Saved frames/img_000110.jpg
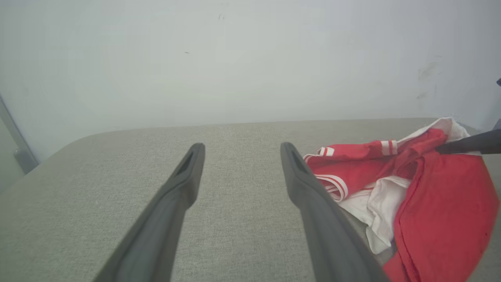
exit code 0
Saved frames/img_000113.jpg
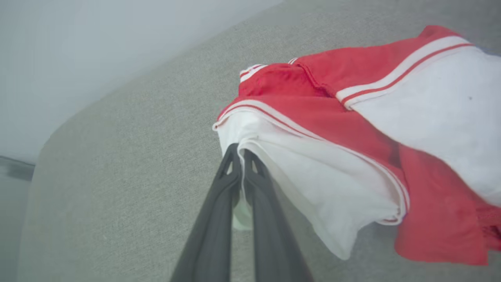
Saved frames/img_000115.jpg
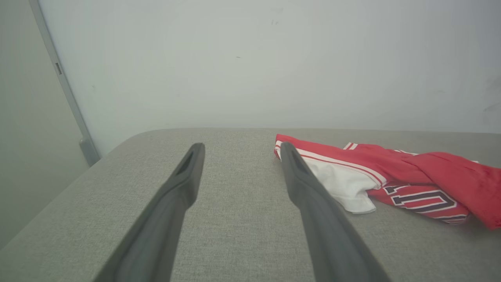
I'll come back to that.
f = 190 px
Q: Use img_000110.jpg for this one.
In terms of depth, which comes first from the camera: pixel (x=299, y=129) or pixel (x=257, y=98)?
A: Going with pixel (x=299, y=129).
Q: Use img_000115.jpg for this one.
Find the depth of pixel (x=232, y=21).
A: That's 53.1 cm.
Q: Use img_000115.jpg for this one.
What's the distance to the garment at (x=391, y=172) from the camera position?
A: About 26.0 cm.
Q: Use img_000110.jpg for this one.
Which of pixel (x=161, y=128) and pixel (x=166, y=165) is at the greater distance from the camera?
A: It's pixel (x=161, y=128).
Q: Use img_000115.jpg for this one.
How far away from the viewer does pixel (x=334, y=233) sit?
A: 5.9 cm.
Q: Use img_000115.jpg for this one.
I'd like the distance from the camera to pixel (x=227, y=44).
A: The camera is 55.9 cm from pixel (x=227, y=44).
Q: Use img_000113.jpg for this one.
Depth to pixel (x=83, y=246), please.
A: Its depth is about 22.9 cm.
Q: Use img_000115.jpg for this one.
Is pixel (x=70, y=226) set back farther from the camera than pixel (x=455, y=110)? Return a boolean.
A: False
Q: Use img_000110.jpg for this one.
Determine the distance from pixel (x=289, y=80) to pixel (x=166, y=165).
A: Straight line: 46.3 cm.
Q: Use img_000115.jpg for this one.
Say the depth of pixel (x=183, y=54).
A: Roughly 57.8 cm.
